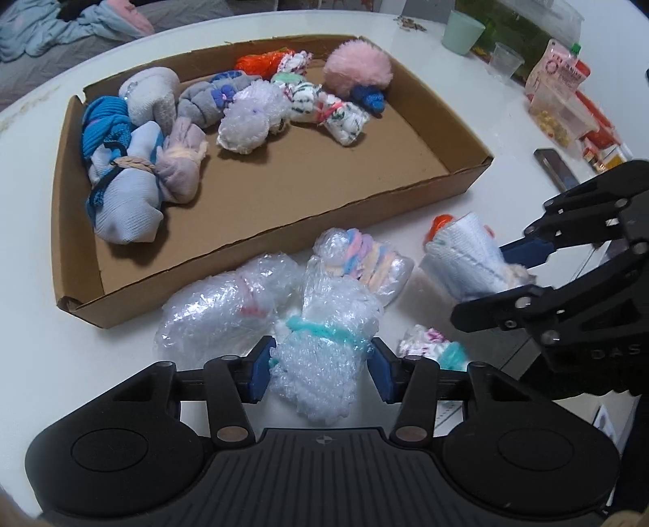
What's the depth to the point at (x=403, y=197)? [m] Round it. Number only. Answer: 0.19
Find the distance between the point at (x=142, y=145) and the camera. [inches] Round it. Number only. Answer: 6
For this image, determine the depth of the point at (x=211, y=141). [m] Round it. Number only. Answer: 0.21
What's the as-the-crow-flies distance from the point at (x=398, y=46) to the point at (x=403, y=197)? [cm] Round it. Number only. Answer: 37
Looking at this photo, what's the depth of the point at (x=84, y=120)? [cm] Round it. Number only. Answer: 16
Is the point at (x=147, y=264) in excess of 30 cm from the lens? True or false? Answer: false
